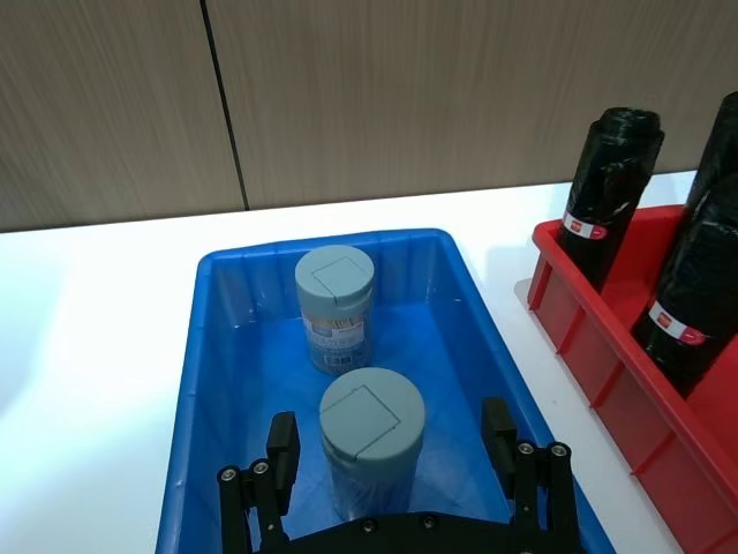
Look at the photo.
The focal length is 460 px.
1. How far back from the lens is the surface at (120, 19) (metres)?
roughly 0.347m
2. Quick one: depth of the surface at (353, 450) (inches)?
roughly 7.5in
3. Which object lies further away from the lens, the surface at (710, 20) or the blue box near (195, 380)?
the surface at (710, 20)
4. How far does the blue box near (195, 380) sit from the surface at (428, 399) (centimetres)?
roughly 15.0cm
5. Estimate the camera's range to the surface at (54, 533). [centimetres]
roughly 24.5cm
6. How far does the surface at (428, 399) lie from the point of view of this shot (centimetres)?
roughly 30.4cm
